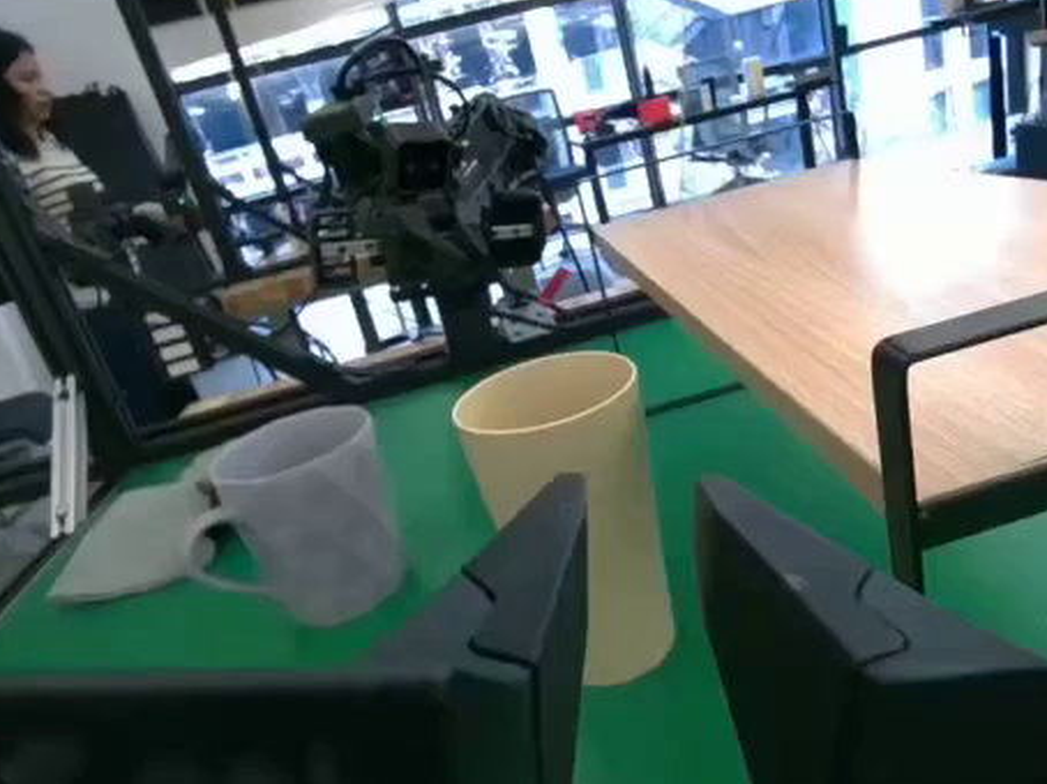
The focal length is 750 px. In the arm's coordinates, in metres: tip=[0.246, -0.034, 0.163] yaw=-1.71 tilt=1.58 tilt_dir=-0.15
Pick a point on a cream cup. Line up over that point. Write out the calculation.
Cream cup: pixel (623, 543)
Going straight down, the gripper lands: below the image
Gap right in the image ≈ -0.020 m
Gap up in the image ≈ 0.160 m
Image right, in the arm's axes = (cos(yaw), sin(yaw)) = (cos(-1.71), sin(-1.71)) = (-0.139, -0.990)
Image up, in the arm's axes = (-sin(yaw), cos(yaw)) = (0.990, -0.139)
Move = gap right × image right + gap up × image up = -0.020 × (-0.139, -0.990) + 0.160 × (0.990, -0.139) = (0.161, -0.002) m
New position = tip + move = (0.246, -0.034) + (0.161, -0.002) = (0.407, -0.036) m
Distance to move = √(0.161² + (-0.002)²) = 0.161 m
Lined up before the move (within 0.02 m)? 0.161 ≥ 0.02, so no
